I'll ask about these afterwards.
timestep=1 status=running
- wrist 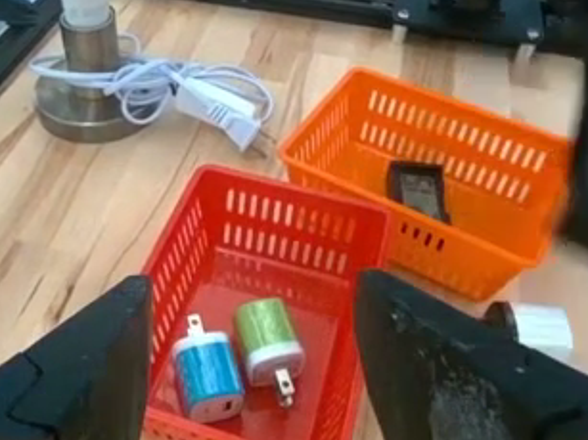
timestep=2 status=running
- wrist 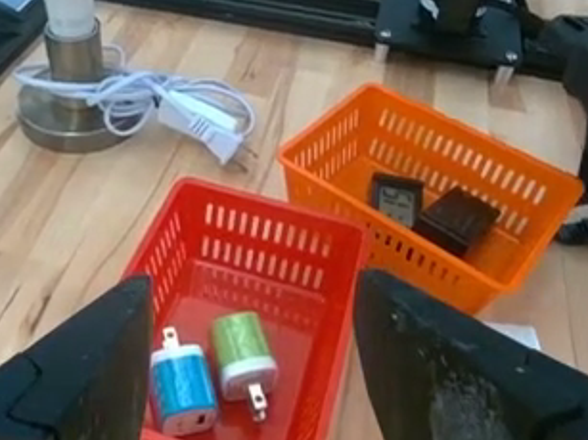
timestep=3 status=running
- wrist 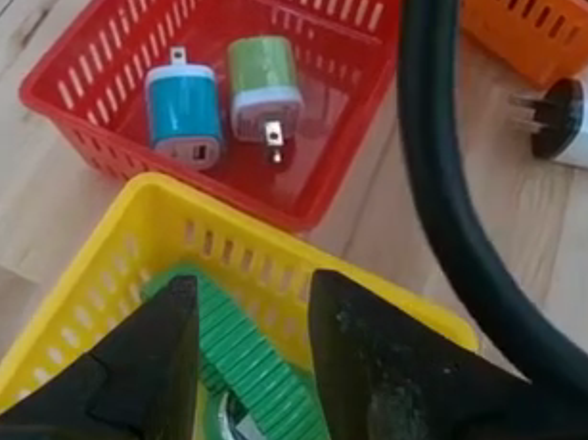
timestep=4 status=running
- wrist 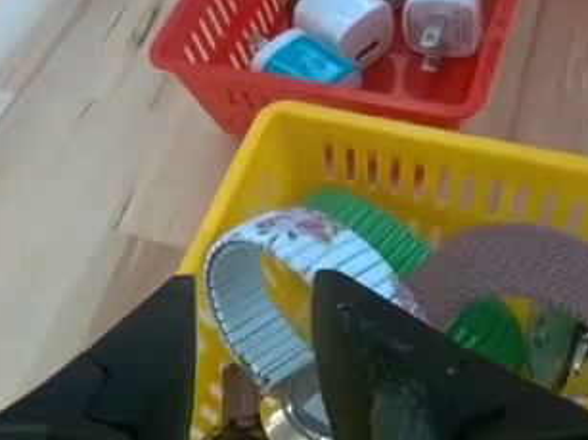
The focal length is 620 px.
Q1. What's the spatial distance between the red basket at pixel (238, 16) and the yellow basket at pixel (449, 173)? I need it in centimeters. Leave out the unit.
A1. 12.2

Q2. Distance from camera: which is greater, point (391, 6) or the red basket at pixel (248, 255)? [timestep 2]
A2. point (391, 6)

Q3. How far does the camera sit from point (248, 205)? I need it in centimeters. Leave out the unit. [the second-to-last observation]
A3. 19.3

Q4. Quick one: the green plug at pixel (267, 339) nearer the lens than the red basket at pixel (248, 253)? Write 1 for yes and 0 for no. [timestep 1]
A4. 1

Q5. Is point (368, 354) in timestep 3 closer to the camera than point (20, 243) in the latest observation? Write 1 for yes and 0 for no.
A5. 1

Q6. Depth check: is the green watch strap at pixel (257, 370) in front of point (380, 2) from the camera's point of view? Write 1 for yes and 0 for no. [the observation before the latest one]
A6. 1

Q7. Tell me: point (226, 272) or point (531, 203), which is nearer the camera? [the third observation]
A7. point (226, 272)

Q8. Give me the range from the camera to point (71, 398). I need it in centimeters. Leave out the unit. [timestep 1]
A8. 6.1

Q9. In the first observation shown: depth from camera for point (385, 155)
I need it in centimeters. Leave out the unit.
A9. 45.3

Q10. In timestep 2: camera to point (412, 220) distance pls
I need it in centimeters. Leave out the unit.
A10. 40.8

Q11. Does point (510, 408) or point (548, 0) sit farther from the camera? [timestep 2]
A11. point (548, 0)

